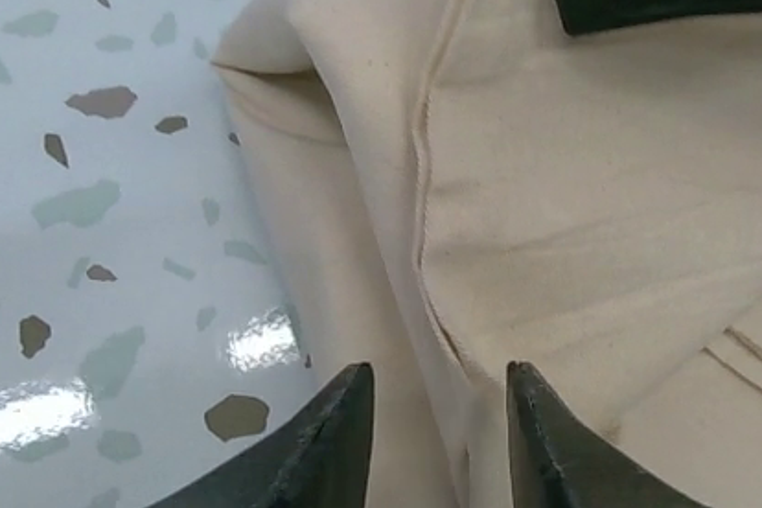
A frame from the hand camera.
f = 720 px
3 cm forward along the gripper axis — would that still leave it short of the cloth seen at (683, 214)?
Yes
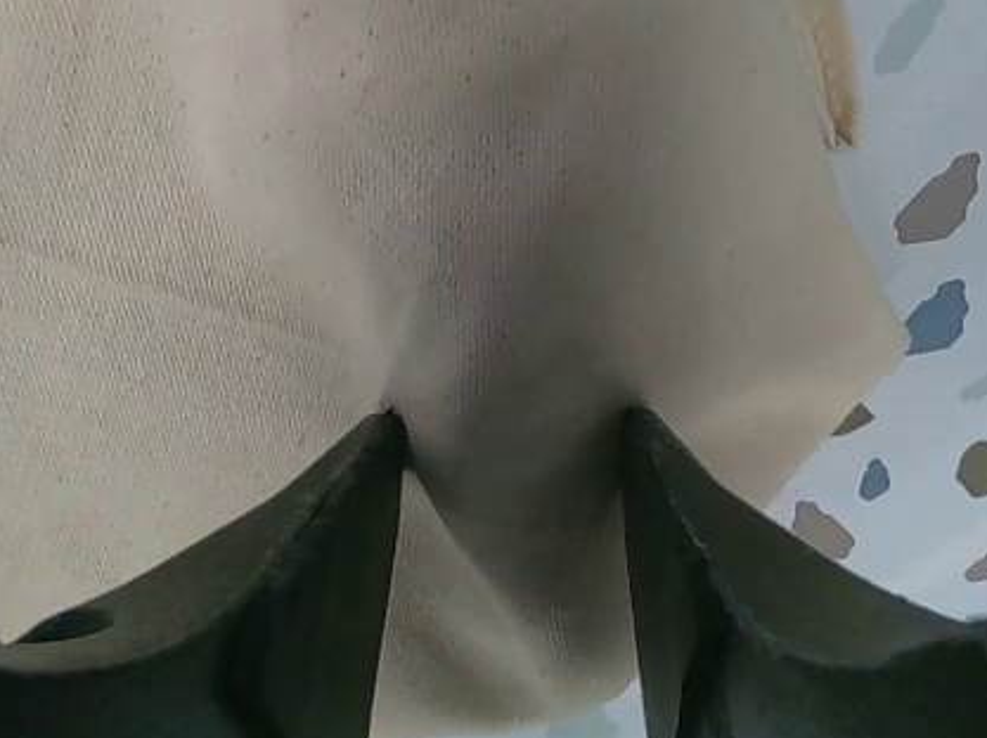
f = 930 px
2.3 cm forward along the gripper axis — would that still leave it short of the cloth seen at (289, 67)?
Yes
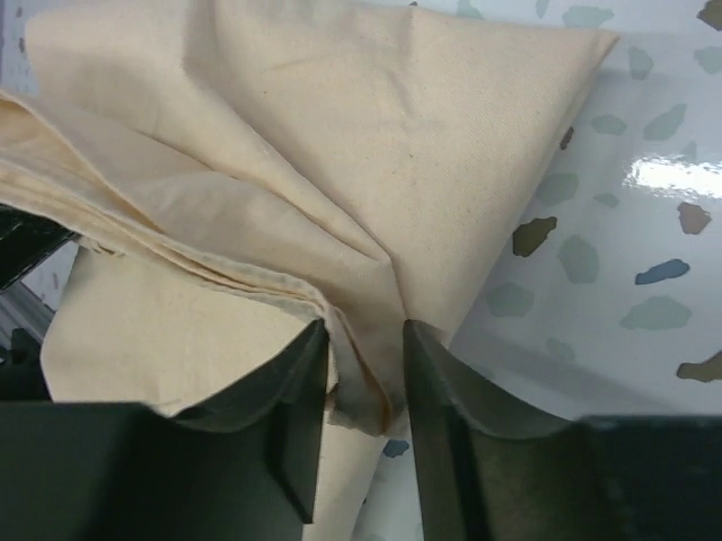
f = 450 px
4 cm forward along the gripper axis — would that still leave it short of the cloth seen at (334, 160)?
Yes
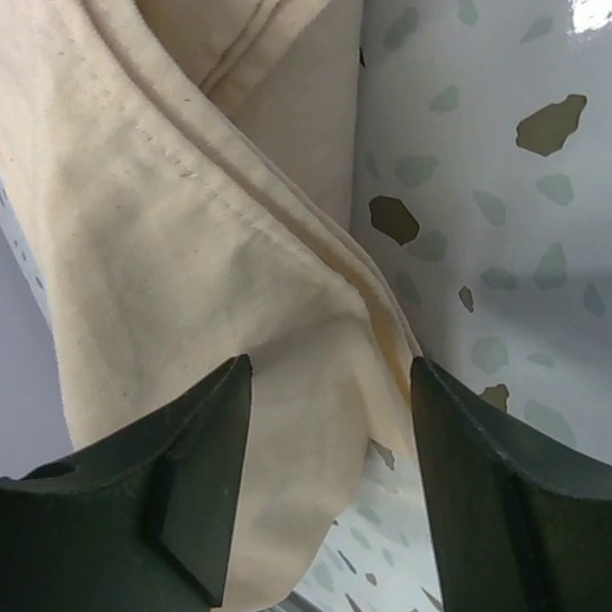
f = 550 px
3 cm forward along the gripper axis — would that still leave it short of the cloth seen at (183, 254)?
No
